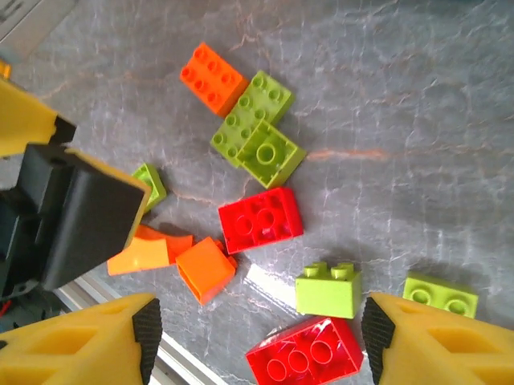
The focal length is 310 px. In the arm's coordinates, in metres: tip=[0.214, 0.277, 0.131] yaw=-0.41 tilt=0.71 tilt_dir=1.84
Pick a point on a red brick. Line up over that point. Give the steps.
Red brick: at (305, 357)
Going straight down, the gripper lands at: (339, 264)
Offset right in the image ≈ -0.022 m
Offset up in the image ≈ -0.057 m
Image right, in the arm's axes = (cos(yaw), sin(yaw)) = (cos(-0.41), sin(-0.41)) = (0.917, -0.399)
Image up, in the arm's axes = (-sin(yaw), cos(yaw)) = (0.399, 0.917)
Move = offset right × image right + offset up × image up = -0.022 × (0.917, -0.399) + (-0.057) × (0.399, 0.917) = (-0.043, -0.043) m
Target = tip + move = (0.214, 0.277) + (-0.043, -0.043) = (0.171, 0.234) m
Length of the move = √((-0.043)² + (-0.043)²) = 0.061 m
Lined up already (within 0.02 m)? 0.061 ≥ 0.02, so no
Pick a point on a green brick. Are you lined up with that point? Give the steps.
Green brick: at (327, 290)
Going straight down, the gripper lands at: (339, 264)
Offset right in the image ≈ -0.004 m
Offset up in the image ≈ -0.013 m
Image right, in the arm's axes = (cos(yaw), sin(yaw)) = (cos(-0.41), sin(-0.41)) = (0.917, -0.399)
Image up, in the arm's axes = (-sin(yaw), cos(yaw)) = (0.399, 0.917)
Move = offset right × image right + offset up × image up = -0.004 × (0.917, -0.399) + (-0.013) × (0.399, 0.917) = (-0.009, -0.010) m
Target = tip + move = (0.214, 0.277) + (-0.009, -0.010) = (0.205, 0.267) m
Length of the move = √((-0.009)² + (-0.010)²) = 0.013 m
Lined up (within 0.02 m)? 0.013 < 0.02, so yes
